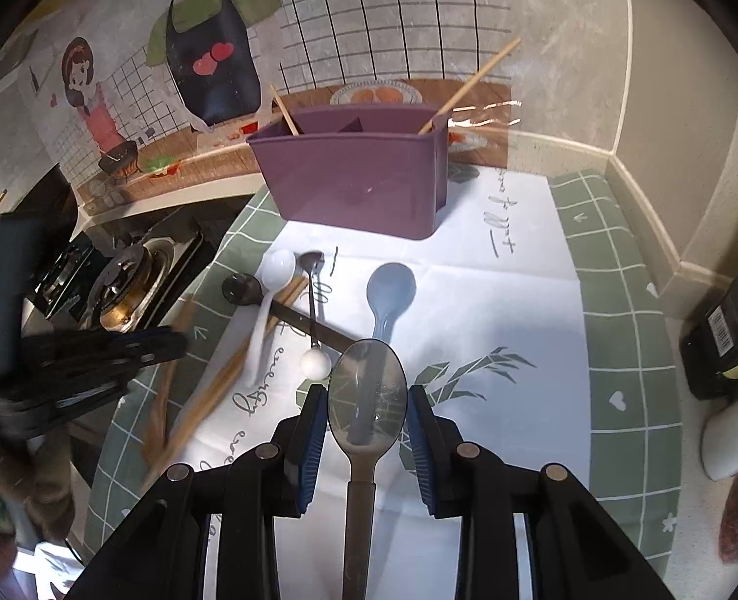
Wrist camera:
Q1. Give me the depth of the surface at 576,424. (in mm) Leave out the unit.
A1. 151

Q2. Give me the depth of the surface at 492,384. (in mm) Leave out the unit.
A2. 183

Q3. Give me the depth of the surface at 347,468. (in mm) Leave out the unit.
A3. 163

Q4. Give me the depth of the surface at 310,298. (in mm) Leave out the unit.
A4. 250

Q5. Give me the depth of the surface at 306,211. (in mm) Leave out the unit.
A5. 305

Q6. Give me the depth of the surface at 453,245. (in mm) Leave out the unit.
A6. 264

